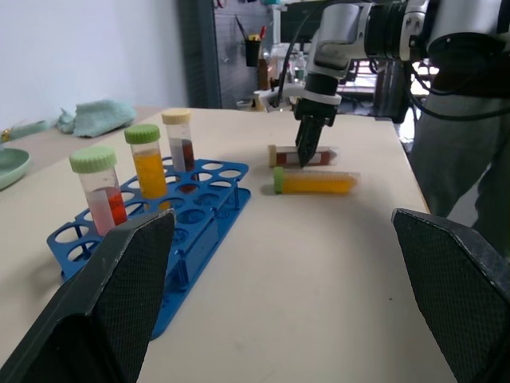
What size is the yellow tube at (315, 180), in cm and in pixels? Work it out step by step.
True size ≈ 11.4 cm
Endpoints: (274, 180), (357, 181)
Size in pixels = √((357 − 274)² + (181 − 180)²) = 83 px
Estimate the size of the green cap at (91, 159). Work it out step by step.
True size ≈ 3.4 cm
Endpoints: (71, 164), (114, 155)
Size in pixels = √((114 − 71)² + (164 − 155)²) = 44 px
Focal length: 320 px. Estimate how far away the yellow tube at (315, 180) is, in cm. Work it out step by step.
Distance from the camera = focal length × true size ÷ size in pixels = 320 × 11.4 ÷ 83 = 44.0 cm
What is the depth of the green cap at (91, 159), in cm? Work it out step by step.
Distance from the camera = focal length × true size ÷ size in pixels = 320 × 3.4 ÷ 44 = 24.7 cm
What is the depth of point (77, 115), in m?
0.720
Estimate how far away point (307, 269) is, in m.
0.300
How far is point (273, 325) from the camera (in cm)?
24.6
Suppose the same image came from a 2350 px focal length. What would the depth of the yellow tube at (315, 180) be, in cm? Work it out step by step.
Distance from the camera = focal length × true size ÷ size in pixels = 2350 × 11.4 ÷ 83 = 322.8 cm
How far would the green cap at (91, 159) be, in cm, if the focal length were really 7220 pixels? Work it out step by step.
Distance from the camera = focal length × true size ÷ size in pixels = 7220 × 3.4 ÷ 44 = 557.9 cm
